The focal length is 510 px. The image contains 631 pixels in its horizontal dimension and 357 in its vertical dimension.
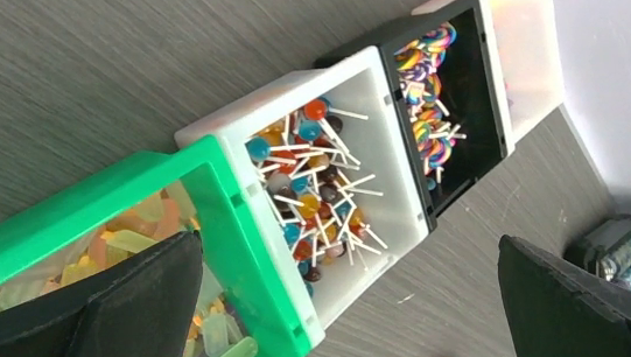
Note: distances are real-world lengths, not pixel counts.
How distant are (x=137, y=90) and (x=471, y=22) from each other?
0.791ft

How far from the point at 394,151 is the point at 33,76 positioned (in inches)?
8.05

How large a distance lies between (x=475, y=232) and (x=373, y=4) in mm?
276

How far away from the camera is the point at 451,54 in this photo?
1.321 ft

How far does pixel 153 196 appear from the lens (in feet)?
0.888

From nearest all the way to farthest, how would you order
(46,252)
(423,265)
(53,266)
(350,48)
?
1. (46,252)
2. (53,266)
3. (350,48)
4. (423,265)

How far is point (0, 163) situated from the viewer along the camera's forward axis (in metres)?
0.254

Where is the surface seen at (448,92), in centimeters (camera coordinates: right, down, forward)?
(11.4, -7.3, 42.4)

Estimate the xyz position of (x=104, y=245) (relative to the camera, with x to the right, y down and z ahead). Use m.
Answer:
(-0.106, 0.034, 0.264)

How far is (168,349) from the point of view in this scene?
0.126 metres

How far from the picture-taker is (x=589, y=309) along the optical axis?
86mm

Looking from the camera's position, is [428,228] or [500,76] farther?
[500,76]

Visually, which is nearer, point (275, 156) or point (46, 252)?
point (46, 252)

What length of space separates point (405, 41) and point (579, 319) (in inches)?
9.95

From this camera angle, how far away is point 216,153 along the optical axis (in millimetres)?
240

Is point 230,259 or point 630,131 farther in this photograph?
point 630,131

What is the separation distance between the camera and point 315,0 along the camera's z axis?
365 millimetres

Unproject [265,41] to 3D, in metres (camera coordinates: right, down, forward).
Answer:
(-0.033, -0.092, 0.342)

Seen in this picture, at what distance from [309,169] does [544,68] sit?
0.934 feet

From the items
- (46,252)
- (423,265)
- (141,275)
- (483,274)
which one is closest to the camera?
(141,275)

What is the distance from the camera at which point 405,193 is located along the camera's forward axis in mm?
338

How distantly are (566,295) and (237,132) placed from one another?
0.585 feet

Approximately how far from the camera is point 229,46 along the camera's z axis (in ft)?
1.066
